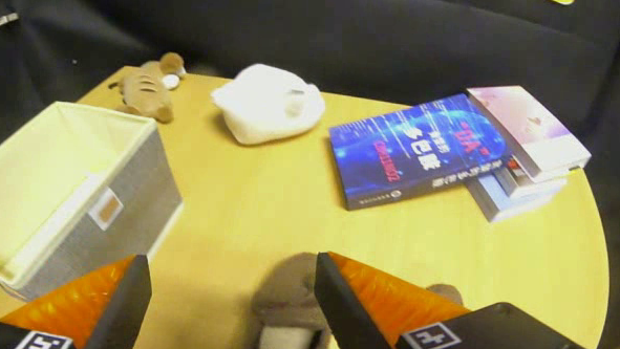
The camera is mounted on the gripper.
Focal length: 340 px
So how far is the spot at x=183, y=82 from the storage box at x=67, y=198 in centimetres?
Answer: Looks like 43.1cm.
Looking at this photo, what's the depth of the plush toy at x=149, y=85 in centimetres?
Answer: 62.5cm, roughly.
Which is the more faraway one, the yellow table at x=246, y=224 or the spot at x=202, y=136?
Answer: Looks like the spot at x=202, y=136.
